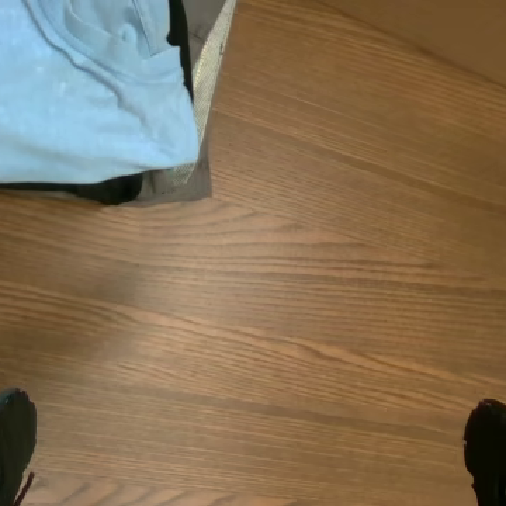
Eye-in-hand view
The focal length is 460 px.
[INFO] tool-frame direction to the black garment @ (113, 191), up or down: down
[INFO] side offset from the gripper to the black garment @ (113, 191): left by 11.7 centimetres
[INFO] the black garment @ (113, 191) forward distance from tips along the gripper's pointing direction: 29.3 centimetres
